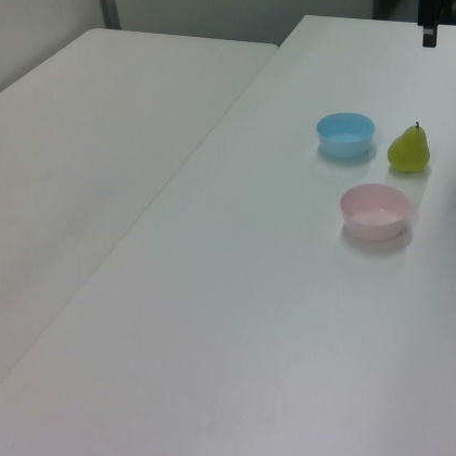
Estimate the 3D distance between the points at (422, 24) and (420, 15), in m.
0.014
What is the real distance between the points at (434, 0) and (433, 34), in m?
0.067
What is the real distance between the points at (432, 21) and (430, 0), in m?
0.032
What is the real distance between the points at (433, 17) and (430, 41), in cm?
5.1
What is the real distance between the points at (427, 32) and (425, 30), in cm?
0.4
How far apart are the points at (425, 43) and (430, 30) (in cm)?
2.5
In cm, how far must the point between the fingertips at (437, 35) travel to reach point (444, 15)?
4.7
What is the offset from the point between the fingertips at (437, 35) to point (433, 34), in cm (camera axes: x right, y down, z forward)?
-1.9, 1.1, -5.1
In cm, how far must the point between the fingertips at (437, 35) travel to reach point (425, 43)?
5.7
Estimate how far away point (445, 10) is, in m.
1.138
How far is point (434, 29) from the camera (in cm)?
106.9
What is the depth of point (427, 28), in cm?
106.5
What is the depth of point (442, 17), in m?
1.148
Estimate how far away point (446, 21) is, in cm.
114.8
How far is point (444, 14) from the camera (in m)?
1.143
